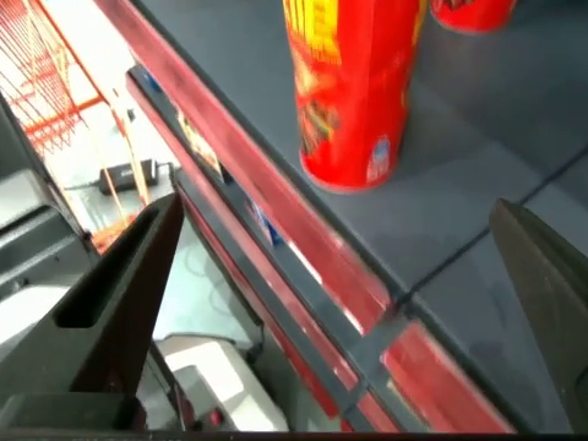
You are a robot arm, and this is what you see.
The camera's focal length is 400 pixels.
Let me know the depth of point (542, 239). Use inches. Number only. -> 3.7
How far back from the lens is point (223, 54)? Use inches. Number only. -> 14.0
Camera distance of point (506, 233)? Use inches. Number only. -> 4.3
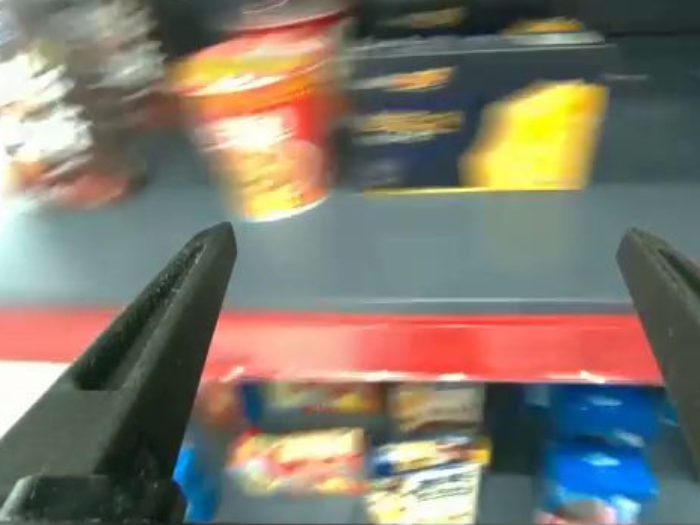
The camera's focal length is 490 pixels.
Let me know the depth of point (76, 53). Use inches. Number only. -> 13.5
How far back from the lens is point (103, 172)? Use inches. Number only. -> 15.4
Camera distance of point (451, 55)? Use inches. Number only. -> 12.0
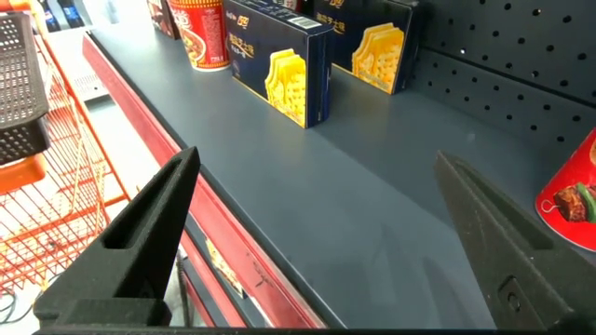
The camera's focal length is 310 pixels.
Let me know the depth of point (402, 135). Use inches. Number only. -> 14.1
How far back from the lens is point (400, 55)? Use inches. Number only. -> 15.6
Camera distance of point (321, 30)? Use inches. Number only. -> 12.2
